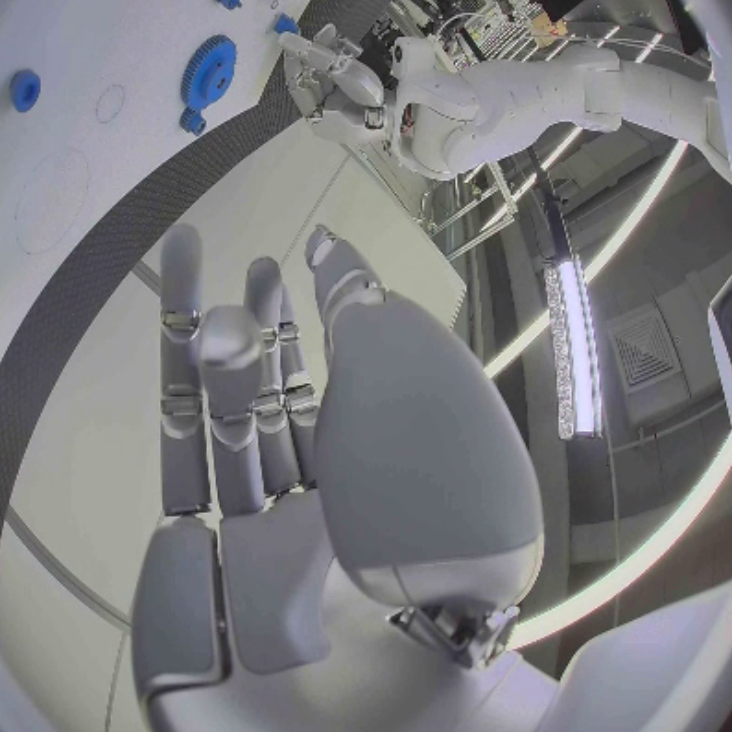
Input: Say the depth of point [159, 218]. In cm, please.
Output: Approximately 24.5 cm.
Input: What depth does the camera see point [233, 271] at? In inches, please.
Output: Close to 42.3 in.
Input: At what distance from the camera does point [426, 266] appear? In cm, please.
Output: Around 162.3 cm.
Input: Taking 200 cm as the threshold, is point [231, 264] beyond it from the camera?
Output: no
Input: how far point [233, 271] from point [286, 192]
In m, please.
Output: Best guess: 0.425 m.
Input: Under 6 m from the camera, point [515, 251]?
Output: yes
